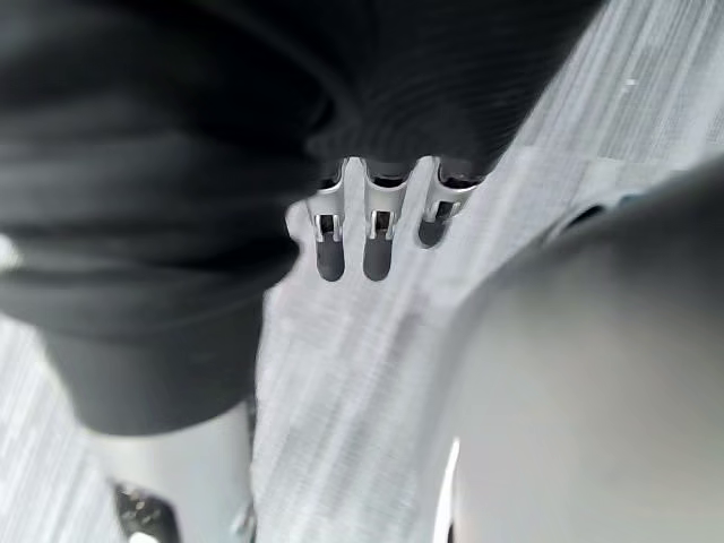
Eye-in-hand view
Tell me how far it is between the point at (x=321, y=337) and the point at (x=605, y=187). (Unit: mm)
497 mm.
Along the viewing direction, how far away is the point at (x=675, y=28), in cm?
47.0 cm.
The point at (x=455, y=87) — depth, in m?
0.062 m.
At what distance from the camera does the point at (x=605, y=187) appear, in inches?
18.8 in.
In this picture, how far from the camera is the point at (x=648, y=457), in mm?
162 mm.
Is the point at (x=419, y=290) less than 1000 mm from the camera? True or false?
True.
